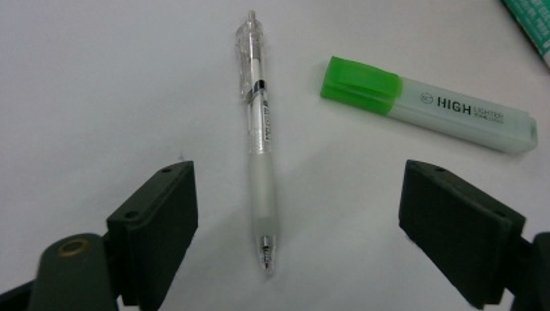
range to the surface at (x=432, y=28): 19.7 centimeters
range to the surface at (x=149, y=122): 14.9 centimeters
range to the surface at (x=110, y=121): 14.8 centimeters
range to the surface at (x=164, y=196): 7.5 centimeters
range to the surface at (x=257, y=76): 15.9 centimeters
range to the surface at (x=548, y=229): 15.1 centimeters
